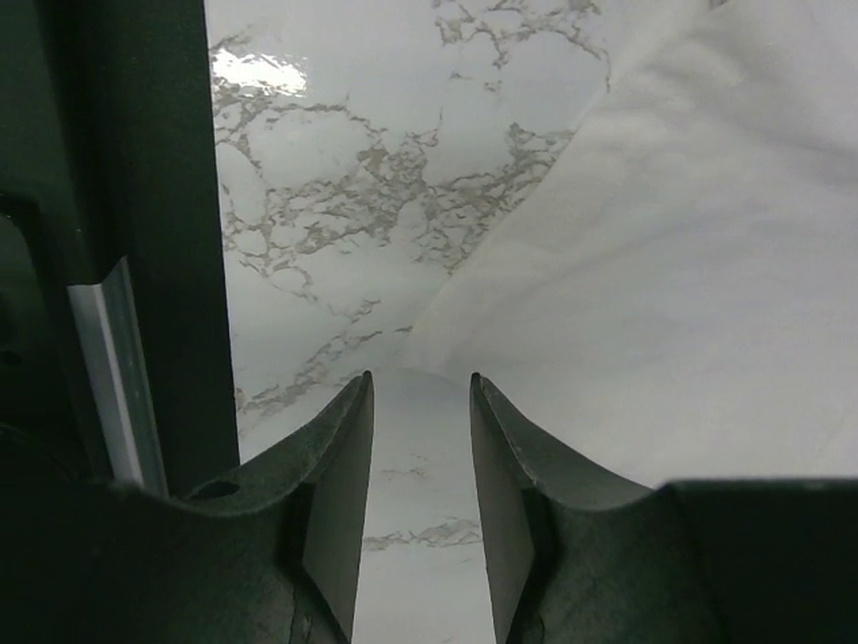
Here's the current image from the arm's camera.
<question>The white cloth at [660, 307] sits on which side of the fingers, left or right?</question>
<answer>Pretty sure it's right.</answer>
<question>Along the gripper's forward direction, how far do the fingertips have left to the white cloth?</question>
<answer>Around 4.0 cm forward.</answer>
